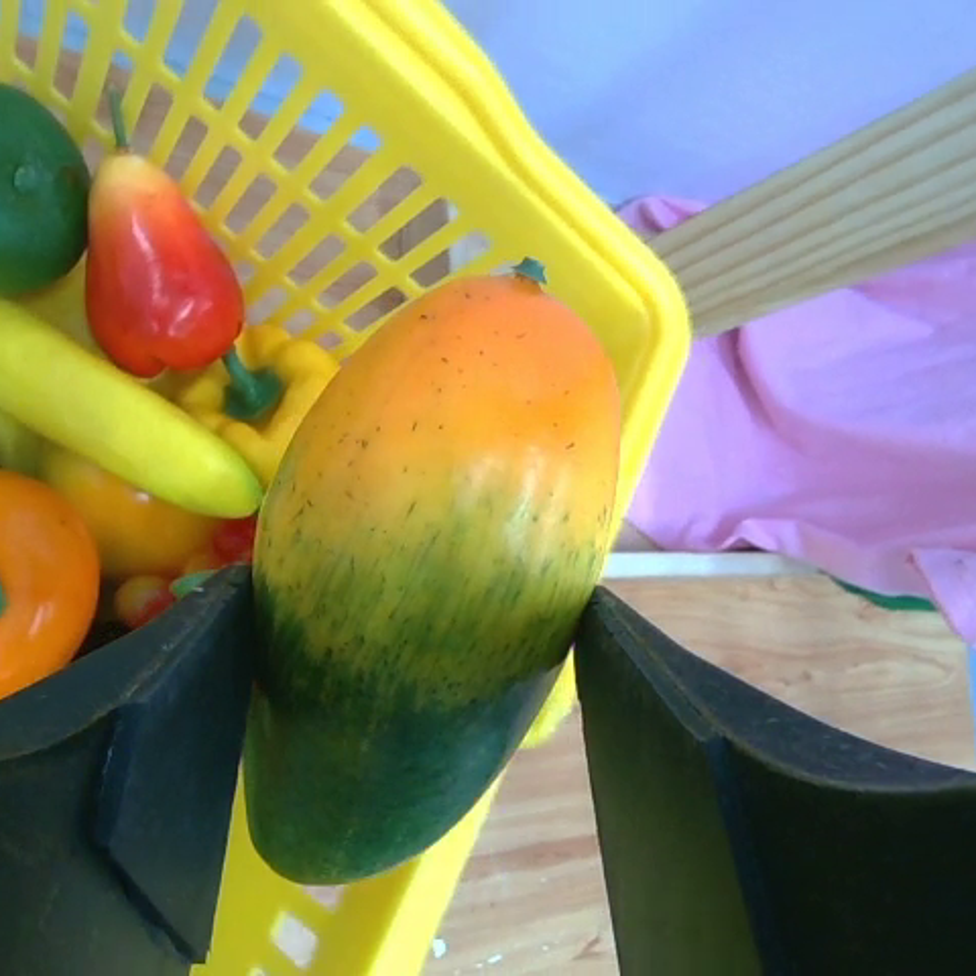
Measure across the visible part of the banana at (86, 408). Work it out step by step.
Real size ≈ 3.5 cm
Endpoints: (63, 446), (114, 366)
Size in the image = sqrt((114 - 63)^2 + (446 - 366)^2) = 95 px
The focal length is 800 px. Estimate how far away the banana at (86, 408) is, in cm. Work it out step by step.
Distance = focal length * real size / size in the image = 800 * 3.5 / 95 = 29.5 cm
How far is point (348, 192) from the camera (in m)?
0.27
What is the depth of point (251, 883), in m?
0.24
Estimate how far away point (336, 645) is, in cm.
11.9
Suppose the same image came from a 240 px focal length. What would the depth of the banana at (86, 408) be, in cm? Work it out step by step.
Distance = focal length * real size / size in the image = 240 * 3.5 / 95 = 8.8 cm
